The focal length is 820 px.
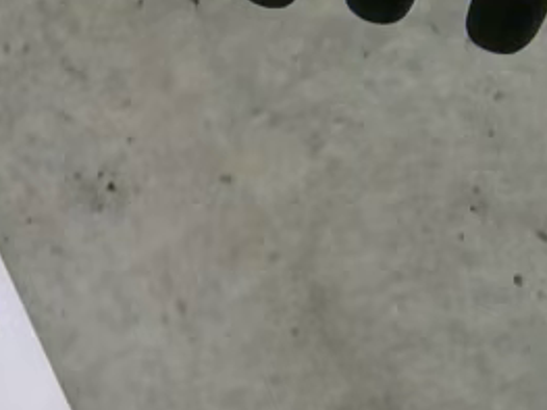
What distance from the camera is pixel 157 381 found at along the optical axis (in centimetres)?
47.3

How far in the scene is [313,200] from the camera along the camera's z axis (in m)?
0.484

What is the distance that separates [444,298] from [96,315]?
0.652ft

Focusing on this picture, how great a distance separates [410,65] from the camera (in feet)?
1.610

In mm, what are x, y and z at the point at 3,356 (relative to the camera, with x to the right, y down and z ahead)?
(-133, 75, 387)

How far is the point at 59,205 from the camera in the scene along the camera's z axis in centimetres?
47.8

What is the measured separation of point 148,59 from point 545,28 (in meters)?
0.220

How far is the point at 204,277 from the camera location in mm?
478

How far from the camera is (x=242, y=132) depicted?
0.485 m

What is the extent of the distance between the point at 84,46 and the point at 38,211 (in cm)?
10.0

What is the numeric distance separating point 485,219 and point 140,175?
196 mm

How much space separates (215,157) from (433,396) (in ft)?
0.605

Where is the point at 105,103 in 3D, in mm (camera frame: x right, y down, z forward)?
(-99, -60, 483)

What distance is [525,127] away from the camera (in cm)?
49.0

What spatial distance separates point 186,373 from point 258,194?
112mm

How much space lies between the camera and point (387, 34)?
0.492 metres

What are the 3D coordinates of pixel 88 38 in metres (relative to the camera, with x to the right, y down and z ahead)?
(-0.109, -0.098, 0.485)

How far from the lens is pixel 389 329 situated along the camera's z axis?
480 mm
